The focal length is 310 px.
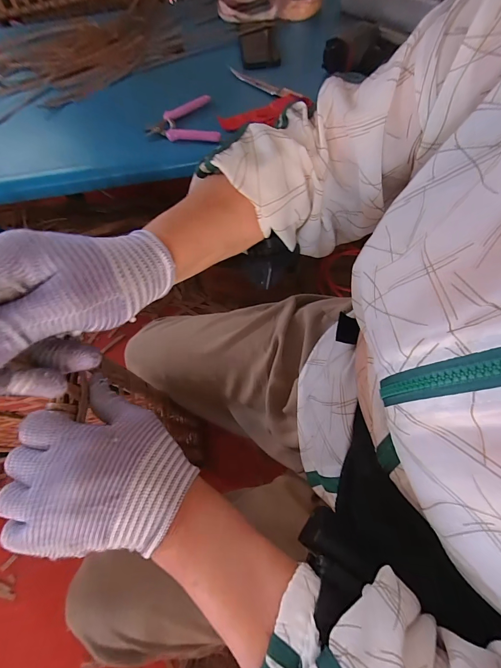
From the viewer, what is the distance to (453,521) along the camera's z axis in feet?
0.567

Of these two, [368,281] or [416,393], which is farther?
[368,281]

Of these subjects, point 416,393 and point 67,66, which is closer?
point 416,393

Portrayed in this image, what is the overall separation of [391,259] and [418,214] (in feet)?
0.108

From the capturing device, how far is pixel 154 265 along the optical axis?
0.641ft

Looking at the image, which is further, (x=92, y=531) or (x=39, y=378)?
(x=92, y=531)

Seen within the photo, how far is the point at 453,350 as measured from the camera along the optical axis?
0.156 meters

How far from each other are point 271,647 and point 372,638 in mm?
56

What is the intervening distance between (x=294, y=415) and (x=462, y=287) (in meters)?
0.322

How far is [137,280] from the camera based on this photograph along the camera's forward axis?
181mm

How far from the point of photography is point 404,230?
0.705 ft

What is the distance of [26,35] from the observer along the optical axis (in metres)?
0.679

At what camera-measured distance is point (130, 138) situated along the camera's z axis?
0.553 metres

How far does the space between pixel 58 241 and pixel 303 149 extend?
8.02 inches

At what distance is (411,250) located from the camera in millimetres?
201

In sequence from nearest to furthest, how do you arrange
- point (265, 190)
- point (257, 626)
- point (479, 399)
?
point (479, 399)
point (257, 626)
point (265, 190)

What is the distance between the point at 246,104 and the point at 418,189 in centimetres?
58.3

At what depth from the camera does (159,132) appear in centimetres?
54.1

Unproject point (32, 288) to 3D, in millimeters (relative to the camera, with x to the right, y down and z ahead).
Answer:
(-114, -24, 153)

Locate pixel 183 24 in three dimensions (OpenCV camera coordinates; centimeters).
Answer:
(-15.8, -73.0, 67.8)

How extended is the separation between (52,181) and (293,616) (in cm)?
67.4

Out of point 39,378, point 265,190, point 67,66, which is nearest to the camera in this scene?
point 39,378

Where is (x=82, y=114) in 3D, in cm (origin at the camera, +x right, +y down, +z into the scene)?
(-33.7, -44.0, 57.7)
